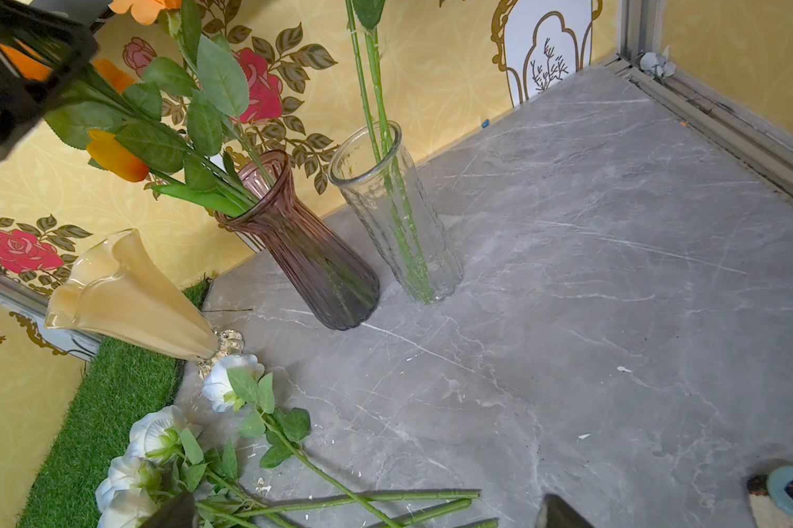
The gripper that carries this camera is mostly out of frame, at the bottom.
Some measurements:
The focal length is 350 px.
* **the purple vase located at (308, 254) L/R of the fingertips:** left
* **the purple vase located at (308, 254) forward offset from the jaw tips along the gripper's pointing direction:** 12.7 in
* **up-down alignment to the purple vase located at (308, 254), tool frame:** down 1.5 in
